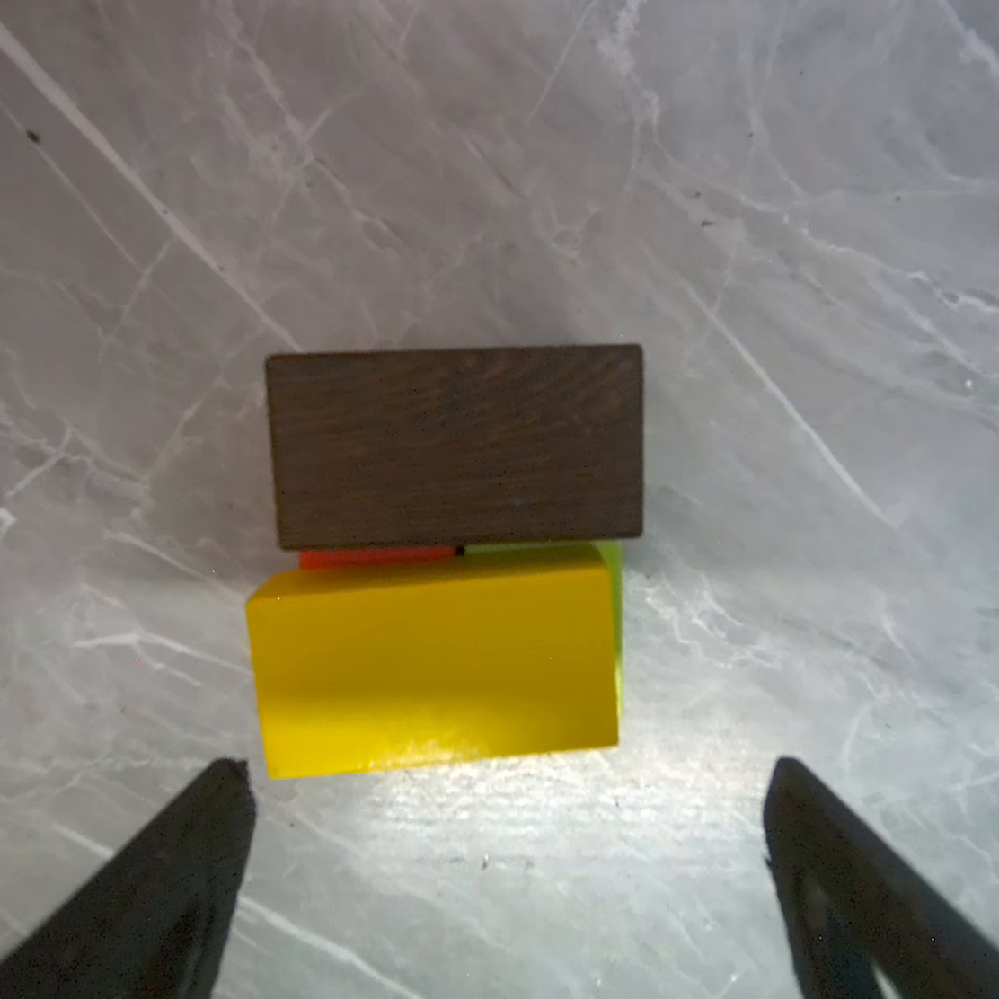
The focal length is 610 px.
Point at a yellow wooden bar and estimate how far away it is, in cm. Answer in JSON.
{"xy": [436, 659], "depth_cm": 10.1}
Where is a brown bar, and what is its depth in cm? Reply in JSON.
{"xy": [460, 446], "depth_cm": 9.6}
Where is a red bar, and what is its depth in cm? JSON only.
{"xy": [424, 555], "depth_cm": 10.9}
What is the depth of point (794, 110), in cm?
12.0
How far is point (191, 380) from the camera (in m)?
0.124
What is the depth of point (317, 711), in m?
0.101
